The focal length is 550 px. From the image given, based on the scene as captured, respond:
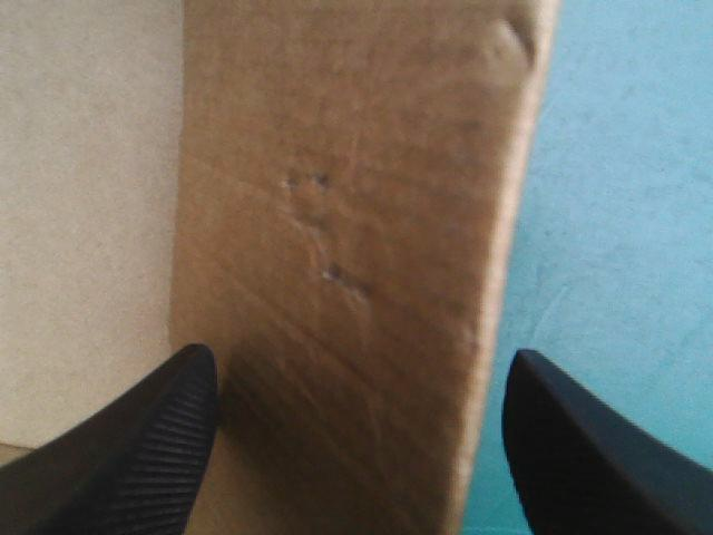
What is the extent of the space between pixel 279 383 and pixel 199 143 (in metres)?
0.069

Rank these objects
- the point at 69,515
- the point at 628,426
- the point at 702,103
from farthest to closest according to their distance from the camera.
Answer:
the point at 702,103 > the point at 628,426 > the point at 69,515

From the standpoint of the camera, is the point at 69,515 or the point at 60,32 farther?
the point at 60,32

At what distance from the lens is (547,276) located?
17.3cm

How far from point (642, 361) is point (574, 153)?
0.228 ft

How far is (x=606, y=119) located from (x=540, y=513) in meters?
0.114

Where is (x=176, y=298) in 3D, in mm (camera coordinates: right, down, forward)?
(-55, 17, 170)

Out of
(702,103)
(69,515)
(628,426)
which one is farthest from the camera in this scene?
(702,103)

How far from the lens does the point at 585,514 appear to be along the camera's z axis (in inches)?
3.31

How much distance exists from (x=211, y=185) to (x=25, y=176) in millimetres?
75

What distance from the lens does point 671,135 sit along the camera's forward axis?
0.540 ft

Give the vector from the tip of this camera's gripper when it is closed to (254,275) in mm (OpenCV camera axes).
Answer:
(-24, -24, 1)

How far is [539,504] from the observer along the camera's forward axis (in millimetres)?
102

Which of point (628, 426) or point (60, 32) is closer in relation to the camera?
point (628, 426)

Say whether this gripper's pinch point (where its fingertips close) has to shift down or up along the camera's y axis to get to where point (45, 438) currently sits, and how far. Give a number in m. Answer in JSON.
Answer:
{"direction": "down", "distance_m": 0.036}

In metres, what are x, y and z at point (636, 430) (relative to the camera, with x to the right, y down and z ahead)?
(0.044, 0.030, 0.087)

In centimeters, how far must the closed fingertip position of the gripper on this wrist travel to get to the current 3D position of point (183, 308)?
6.9

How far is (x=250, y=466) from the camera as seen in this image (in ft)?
0.419

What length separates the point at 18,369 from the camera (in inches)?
7.37

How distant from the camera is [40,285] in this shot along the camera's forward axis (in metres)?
0.181

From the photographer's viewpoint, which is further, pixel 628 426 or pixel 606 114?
pixel 606 114

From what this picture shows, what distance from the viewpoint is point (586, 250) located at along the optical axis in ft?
0.560

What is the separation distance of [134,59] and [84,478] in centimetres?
13.6

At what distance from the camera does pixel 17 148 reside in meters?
0.174

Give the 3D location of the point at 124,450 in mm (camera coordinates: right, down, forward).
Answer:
(-32, 29, 78)

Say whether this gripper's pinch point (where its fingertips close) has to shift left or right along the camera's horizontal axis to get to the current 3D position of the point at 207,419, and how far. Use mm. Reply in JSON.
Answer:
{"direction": "left", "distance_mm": 32}
